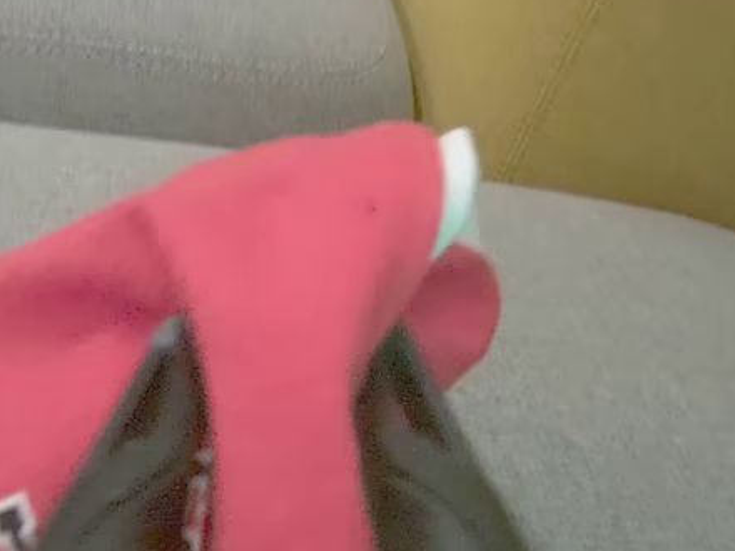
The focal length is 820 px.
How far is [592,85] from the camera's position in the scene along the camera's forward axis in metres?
0.457

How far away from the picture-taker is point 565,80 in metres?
0.459

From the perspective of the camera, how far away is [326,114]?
49.4cm

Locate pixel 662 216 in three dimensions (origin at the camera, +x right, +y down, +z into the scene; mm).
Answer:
(143, -29, 425)

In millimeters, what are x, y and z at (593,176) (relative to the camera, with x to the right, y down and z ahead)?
(128, -57, 493)

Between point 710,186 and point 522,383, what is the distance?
28.3 cm

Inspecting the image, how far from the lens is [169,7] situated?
0.459m

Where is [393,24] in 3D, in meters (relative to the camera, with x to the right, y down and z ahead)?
(0.016, -0.165, 0.548)

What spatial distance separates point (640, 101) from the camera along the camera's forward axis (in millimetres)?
460

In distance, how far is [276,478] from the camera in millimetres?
80

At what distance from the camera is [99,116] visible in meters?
0.449

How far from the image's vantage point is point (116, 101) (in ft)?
1.473

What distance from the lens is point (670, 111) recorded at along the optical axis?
0.465m

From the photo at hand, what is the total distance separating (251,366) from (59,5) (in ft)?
1.363

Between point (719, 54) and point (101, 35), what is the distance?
32.4 centimetres
